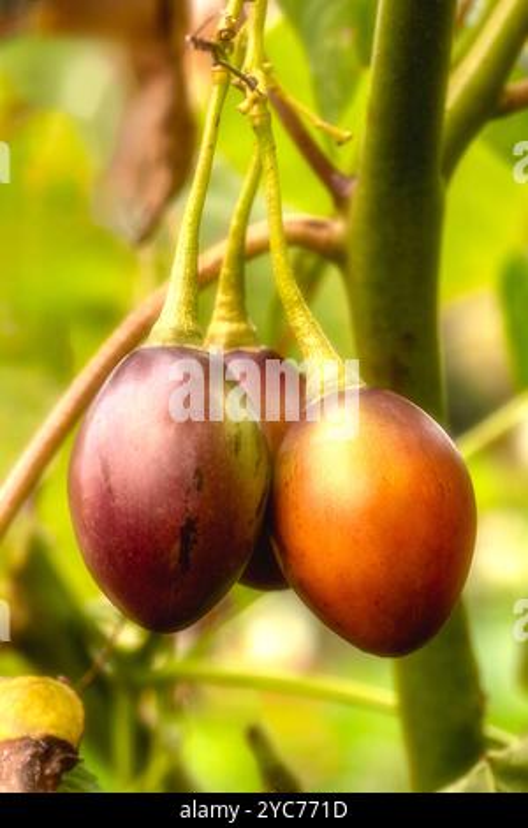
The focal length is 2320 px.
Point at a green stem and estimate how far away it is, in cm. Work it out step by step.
Pixel: (275, 684)
Endpoints: (139, 675), (395, 700)
Size in the image = √((395 − 139)² + (700 − 675)²) = 257 px
Actual size ≈ 7.7 cm
Distance = focal length × actual size ÷ size in the image = 2320 × 7.7 ÷ 257 = 69.5 cm
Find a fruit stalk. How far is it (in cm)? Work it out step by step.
Pixel: (233, 273)
Endpoints: (226, 349), (256, 148)
Size in the image = √((256 − 226)² + (349 − 148)²) = 203 px
Actual size ≈ 4.6 cm
Distance = focal length × actual size ÷ size in the image = 2320 × 4.6 ÷ 203 = 52.6 cm
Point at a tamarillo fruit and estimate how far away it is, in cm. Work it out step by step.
Pixel: (164, 490)
Endpoints: (157, 349), (171, 628)
Size in the image = √((171 − 157)² + (628 − 349)²) = 279 px
Actual size ≈ 5.7 cm
Distance = focal length × actual size ÷ size in the image = 2320 × 5.7 ÷ 279 = 47.4 cm
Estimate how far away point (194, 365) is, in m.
0.481
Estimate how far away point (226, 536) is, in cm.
47.2
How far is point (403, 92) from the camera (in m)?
0.533
